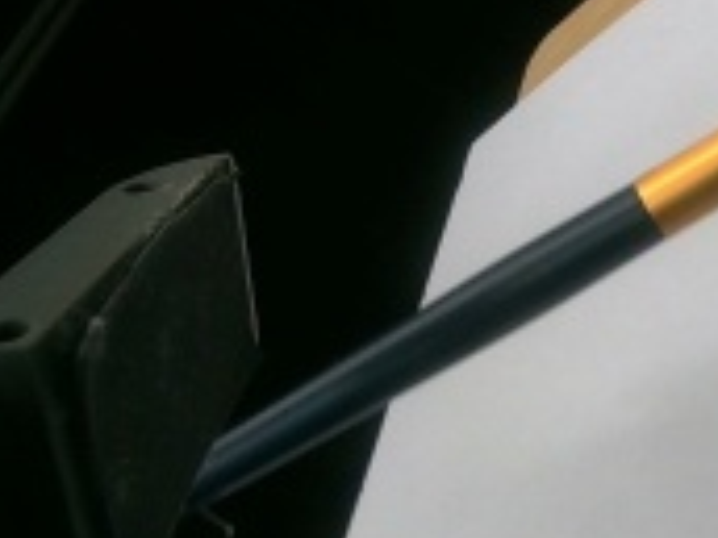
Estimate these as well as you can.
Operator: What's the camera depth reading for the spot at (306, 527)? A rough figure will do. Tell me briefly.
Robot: It's 120 centimeters away.
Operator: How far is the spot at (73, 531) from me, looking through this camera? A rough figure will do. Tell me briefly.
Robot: 8 centimeters from the camera.
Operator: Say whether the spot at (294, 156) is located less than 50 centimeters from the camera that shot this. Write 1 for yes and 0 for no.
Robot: 0
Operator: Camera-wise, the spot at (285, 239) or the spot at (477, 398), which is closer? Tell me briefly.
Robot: Looks like the spot at (477, 398).
